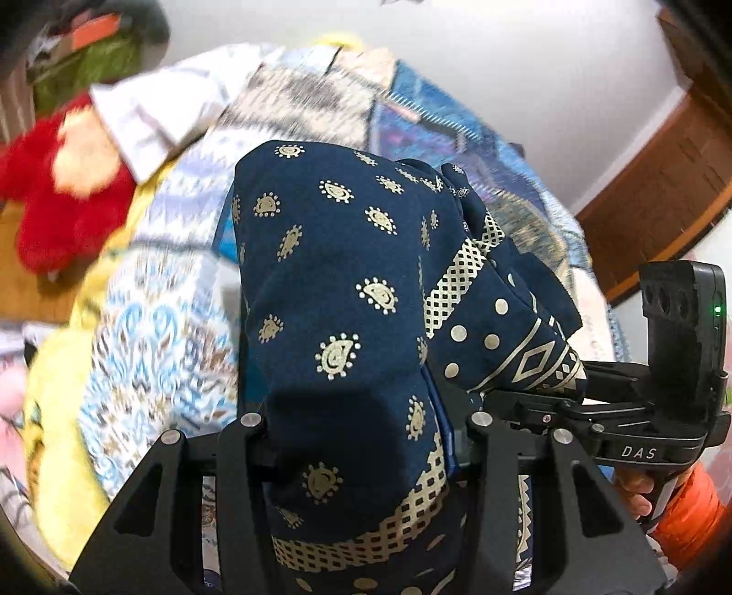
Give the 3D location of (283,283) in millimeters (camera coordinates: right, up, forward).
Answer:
(-25, 4, 81)

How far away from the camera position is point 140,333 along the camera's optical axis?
0.143m

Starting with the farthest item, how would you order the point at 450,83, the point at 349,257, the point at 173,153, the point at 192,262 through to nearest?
1. the point at 450,83
2. the point at 173,153
3. the point at 192,262
4. the point at 349,257

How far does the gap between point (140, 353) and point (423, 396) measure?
177 millimetres

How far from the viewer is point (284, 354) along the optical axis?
0.074 m

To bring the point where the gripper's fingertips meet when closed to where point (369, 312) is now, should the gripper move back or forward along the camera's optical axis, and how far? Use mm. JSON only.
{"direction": "back", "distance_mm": 53}

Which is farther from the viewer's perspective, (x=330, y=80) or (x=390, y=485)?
(x=330, y=80)

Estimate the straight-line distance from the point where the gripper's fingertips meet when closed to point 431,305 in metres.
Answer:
0.045

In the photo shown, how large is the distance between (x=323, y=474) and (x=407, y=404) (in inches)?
1.19

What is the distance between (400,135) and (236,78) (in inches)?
13.20

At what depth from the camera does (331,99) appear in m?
0.404

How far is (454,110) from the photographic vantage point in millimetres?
565

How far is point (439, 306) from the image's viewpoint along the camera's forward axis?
0.139m

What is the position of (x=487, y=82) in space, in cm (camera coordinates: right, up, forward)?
(63.9, 111.9, 106.6)

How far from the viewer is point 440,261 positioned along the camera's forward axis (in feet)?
0.455

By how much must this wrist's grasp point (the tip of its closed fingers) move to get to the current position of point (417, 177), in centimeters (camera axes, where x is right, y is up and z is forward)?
(2.7, 9.5, 0.5)

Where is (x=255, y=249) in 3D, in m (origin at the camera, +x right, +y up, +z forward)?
(-0.040, 0.016, 0.094)

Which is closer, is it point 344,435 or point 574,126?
point 344,435

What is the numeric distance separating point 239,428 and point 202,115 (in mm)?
440

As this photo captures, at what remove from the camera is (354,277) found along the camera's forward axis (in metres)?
0.080

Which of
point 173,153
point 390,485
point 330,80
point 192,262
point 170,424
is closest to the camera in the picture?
point 390,485

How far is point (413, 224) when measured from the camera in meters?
0.106

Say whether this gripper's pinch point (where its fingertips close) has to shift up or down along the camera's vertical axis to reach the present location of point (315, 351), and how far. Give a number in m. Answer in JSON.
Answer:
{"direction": "up", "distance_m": 0.020}

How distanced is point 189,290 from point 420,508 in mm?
190

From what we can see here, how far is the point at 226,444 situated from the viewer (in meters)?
0.061

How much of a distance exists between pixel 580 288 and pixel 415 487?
1.591 feet

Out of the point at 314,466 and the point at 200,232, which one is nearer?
the point at 314,466
